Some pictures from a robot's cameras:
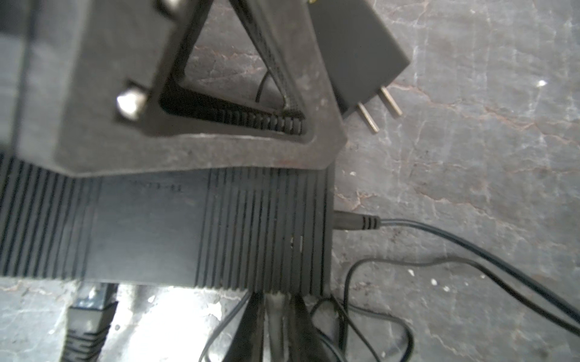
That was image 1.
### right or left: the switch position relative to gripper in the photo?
left

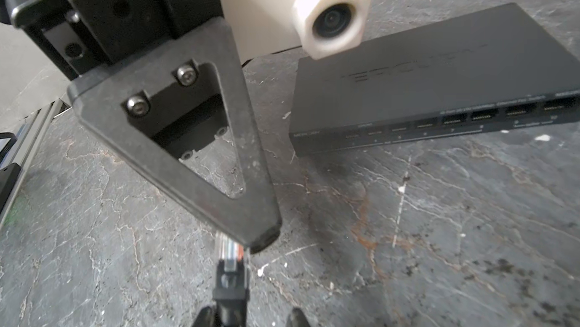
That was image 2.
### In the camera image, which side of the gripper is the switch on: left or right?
right

